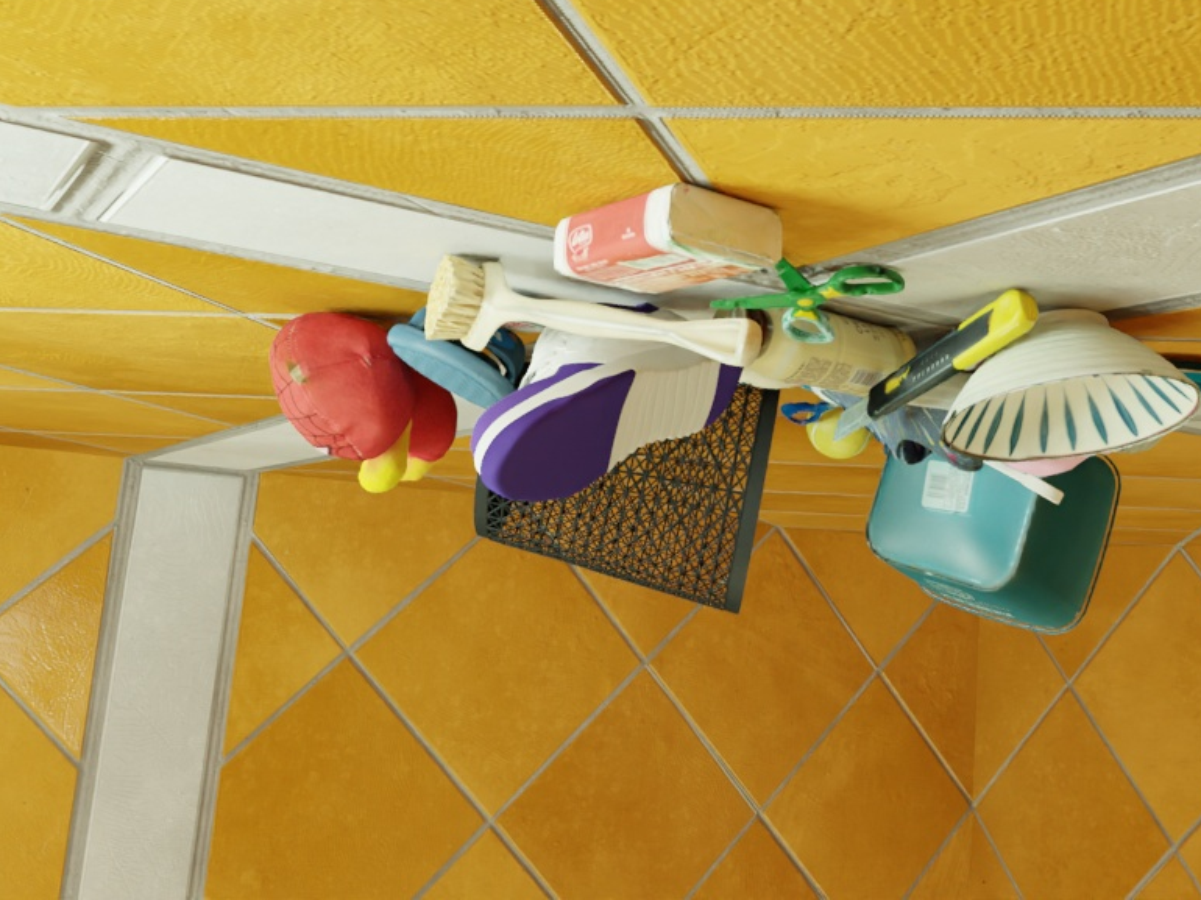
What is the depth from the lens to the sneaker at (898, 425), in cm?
112.9
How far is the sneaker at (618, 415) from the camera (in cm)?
95.0
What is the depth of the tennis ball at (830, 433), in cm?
136.3
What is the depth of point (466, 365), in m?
1.052
